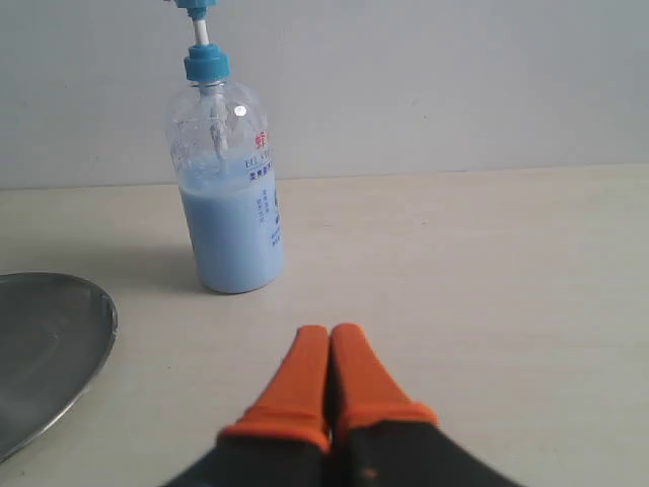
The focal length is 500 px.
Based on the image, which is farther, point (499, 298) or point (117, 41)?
point (117, 41)

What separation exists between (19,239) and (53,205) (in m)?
0.093

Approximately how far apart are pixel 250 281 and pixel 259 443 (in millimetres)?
410

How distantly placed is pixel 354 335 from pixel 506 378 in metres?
0.300

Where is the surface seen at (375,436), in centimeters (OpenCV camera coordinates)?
(0.8, 3.1, 7.2)

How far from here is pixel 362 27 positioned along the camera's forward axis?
607 millimetres

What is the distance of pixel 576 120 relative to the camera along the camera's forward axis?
65.0cm

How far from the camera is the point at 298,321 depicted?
440 mm

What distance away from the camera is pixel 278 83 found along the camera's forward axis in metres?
0.649

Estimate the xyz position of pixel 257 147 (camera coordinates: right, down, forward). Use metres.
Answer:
(-0.056, -0.066, 0.427)

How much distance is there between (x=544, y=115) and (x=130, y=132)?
0.555 m

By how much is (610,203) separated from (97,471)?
58.1 cm

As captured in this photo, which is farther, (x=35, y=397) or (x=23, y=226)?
(x=23, y=226)

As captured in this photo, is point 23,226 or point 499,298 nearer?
point 499,298

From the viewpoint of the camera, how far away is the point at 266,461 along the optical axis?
0.066 m

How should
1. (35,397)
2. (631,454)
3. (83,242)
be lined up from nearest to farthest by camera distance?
(631,454) < (35,397) < (83,242)

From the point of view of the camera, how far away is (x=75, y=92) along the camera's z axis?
675 mm

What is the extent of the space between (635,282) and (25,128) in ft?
2.511

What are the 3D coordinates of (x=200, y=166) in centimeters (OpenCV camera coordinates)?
(-10.3, -4.8, 41.9)

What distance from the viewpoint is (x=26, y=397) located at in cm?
37.9

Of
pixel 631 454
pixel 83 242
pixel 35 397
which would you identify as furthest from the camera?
pixel 83 242

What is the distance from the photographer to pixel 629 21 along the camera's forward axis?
58.6cm

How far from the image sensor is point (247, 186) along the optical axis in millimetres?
432
